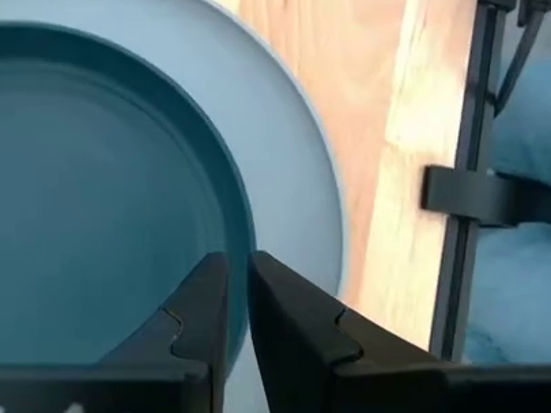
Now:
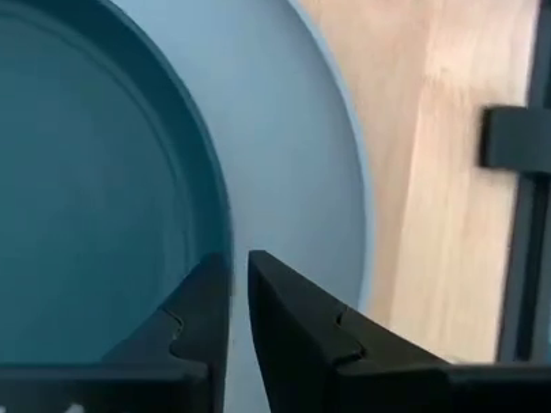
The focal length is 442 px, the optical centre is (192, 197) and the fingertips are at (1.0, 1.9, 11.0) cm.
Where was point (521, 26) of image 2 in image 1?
[452, 108]
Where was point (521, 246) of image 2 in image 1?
[448, 267]
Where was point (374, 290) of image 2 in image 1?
[347, 293]
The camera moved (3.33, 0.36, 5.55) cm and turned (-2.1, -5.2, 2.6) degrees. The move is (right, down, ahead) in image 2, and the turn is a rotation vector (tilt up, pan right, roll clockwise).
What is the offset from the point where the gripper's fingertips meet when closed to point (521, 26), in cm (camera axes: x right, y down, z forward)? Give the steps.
In image 1: (452, 108)
Lens distortion: small
Without the rotation = (452, 108) rotated by (2.1, 5.2, -2.6) degrees = (507, 72)
Parallax in y = 72 - 26 = 46 px
Pixels from centre = 72 - 197 = -125 px
Depth = (focal length × move down - pixels from centre × move ahead) / parallax = (442 × 0.36 - (-125) × 5.55) / 46 = (159.12 - (-693.75)) / 46 = 852.87 / 46 = 18.5 cm
Right of the camera ≈ 14.0 cm
Down from the camera ≈ -7.3 cm
Offset = (right, down, depth) - fingertips = (14.0, -7.3, 18.5) - (1.0, 1.9, 11.0) = (13.0, -9.2, 7.5) cm
Would closing now pinch that exact spot? no
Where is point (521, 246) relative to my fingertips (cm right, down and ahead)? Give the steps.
In image 1: (448, 267)
Lens distortion: small, but there's too little parallax to triangulate reliably
Estimated depth ≈ 18.1 cm
Right of the camera ≈ 13.7 cm
Down from the camera ≈ 2.0 cm
Offset = (right, down, depth) - fingertips = (13.7, 2.0, 18.1) - (1.0, 1.9, 11.0) = (12.7, 0.1, 7.1) cm
Would closing now pinch that exact spot? no
